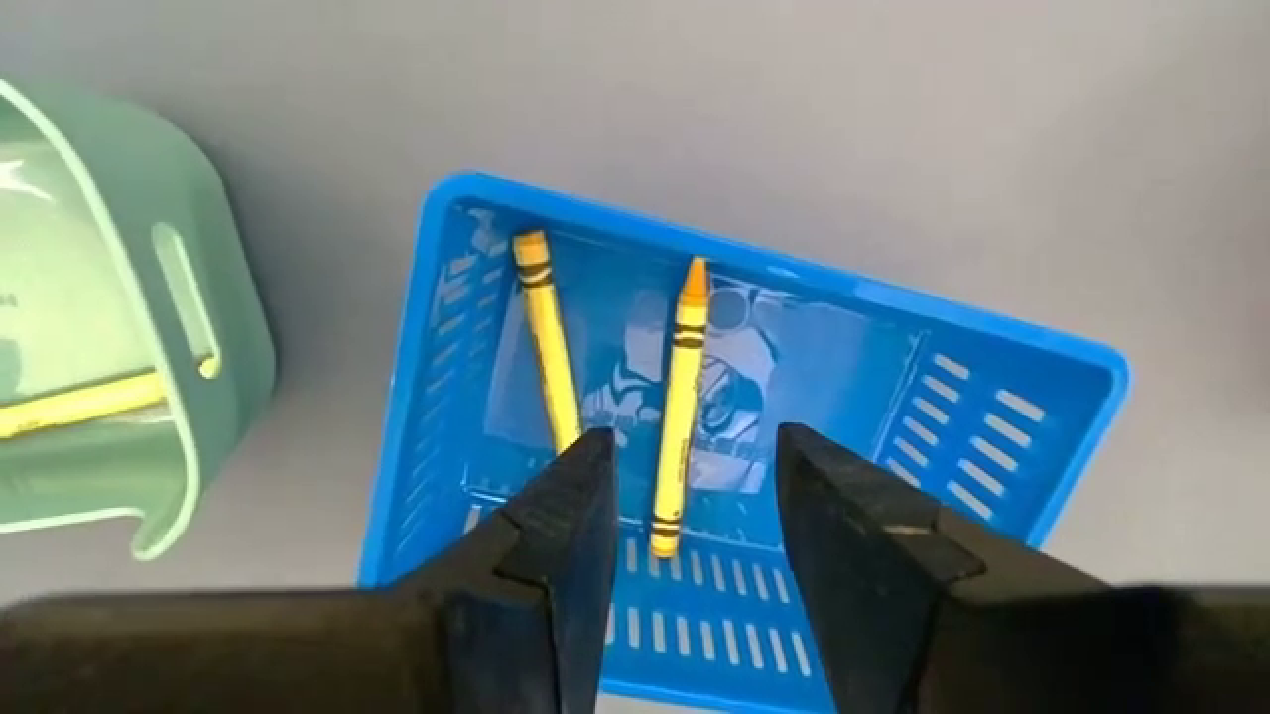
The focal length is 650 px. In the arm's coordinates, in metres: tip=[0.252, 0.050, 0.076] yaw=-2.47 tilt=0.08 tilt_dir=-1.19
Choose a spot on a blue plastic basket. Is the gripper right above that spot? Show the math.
Blue plastic basket: pixel (1032, 467)
Spot straight below the gripper: (671, 353)
Offset right in the image ≈ 0.084 m
Offset up in the image ≈ -0.020 m
Image right, in the arm's axes = (cos(yaw), sin(yaw)) = (cos(-2.47), sin(-2.47)) = (-0.783, -0.622)
Image up, in the arm's axes = (-sin(yaw), cos(yaw)) = (0.622, -0.783)
Move = offset right · image right + offset up · image up = 0.084 · (-0.783, -0.622) + (-0.020) · (0.622, -0.783) = (-0.078, -0.037) m
New position = tip + move = (0.252, 0.050) + (-0.078, -0.037) = (0.174, 0.013) m
Length of the move = √((-0.078)² + (-0.037)²) = 0.086 m
Lined up (within 0.02 m)? 0.086 ≥ 0.02, so no
